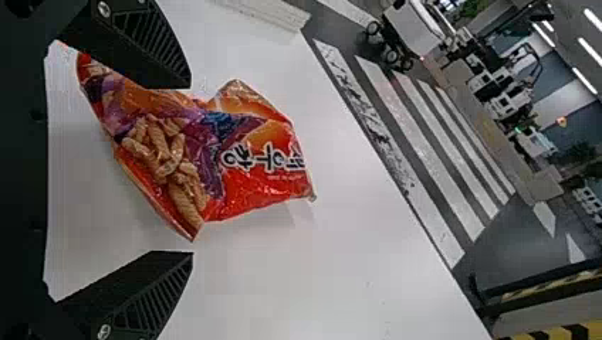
Can you tell how far the bag near (249,155) is from the camera? Measure in metres. Roughly is fine. Tell me briefly. Answer: 0.3 m, roughly.
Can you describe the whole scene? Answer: A tilted wrist-camera view shows a crinkled red, orange and purple snack bag on a white surface, with two black gripper fingers at the left. Beyond the surface is a grey floor with white stripes like a crosswalk. White robotic-looking equipment stands in the background under bright ceiling lights, and there is yellow-and-black striped marking at the lower right.
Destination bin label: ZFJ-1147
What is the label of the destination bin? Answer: ZFJ-1147
Which one is farther, camera-wise: the point at (570,102) or the point at (388,61)? Answer in a sentence. Answer: I think the point at (570,102).
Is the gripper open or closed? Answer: The gripper is open, with its two black fingers spread apart.
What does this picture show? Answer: A shiny red and orange snack bag with Korean writing lies on a white surface in front of a black gripper.
